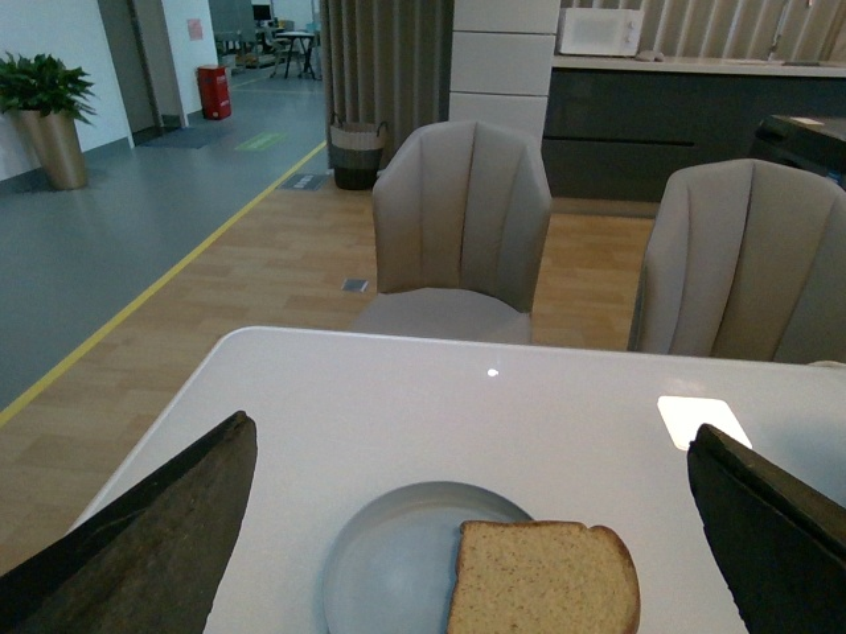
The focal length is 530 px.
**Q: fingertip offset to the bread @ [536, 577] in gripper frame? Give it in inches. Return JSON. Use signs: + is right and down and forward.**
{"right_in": 3.4, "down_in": 13.1, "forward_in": 7.7}

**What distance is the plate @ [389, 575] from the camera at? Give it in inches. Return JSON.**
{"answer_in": 18.0}

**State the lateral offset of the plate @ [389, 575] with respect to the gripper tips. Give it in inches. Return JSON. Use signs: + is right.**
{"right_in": -1.5}

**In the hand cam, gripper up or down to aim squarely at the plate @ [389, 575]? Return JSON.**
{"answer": "down"}

